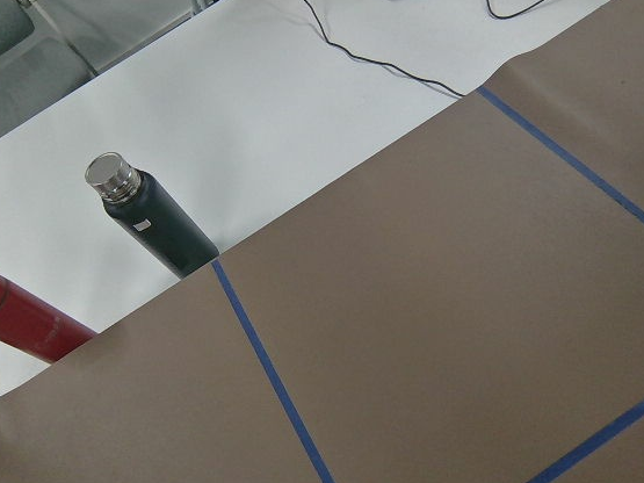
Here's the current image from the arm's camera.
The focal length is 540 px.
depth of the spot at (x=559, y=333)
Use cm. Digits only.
50.1
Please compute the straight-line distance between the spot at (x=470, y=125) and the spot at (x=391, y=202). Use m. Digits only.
0.141
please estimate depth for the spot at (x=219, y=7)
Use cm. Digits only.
116.4
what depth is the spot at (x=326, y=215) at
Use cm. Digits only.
65.6
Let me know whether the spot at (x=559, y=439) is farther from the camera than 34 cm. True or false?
true
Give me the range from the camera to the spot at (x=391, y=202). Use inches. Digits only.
25.1
